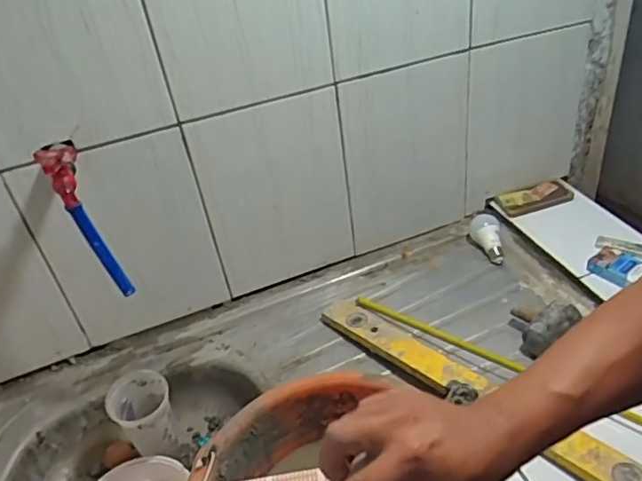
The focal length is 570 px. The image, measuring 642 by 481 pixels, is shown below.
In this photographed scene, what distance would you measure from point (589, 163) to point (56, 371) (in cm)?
115.9

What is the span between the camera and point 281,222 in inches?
41.74

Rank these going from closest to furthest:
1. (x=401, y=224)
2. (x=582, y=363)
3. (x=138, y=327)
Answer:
(x=582, y=363), (x=138, y=327), (x=401, y=224)

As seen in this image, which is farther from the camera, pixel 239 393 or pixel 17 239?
pixel 239 393

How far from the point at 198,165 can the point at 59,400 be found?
455 millimetres

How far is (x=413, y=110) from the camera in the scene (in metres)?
1.06

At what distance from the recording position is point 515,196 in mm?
1174

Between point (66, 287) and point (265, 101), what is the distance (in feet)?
1.46

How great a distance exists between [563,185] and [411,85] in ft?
1.39

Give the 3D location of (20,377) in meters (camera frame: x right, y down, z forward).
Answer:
(-0.513, 0.235, 1.004)

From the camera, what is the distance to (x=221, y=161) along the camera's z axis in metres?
0.94

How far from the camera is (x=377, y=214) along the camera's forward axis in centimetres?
117.3

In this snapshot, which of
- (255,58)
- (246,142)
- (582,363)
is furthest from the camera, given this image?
(246,142)

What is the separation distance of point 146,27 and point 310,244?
0.49m

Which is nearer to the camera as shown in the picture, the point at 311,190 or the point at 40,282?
the point at 40,282

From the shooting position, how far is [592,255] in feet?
3.29

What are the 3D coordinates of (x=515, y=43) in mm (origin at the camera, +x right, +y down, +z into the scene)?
(353, -357, 1025)

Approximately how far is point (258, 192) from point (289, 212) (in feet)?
0.26

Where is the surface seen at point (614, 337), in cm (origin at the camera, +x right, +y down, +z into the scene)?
(21.1, 7.0, 40.3)

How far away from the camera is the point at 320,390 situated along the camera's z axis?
0.65 metres

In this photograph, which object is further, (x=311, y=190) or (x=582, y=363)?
(x=311, y=190)

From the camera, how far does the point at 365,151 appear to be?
1.08 meters

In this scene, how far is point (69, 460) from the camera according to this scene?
952mm
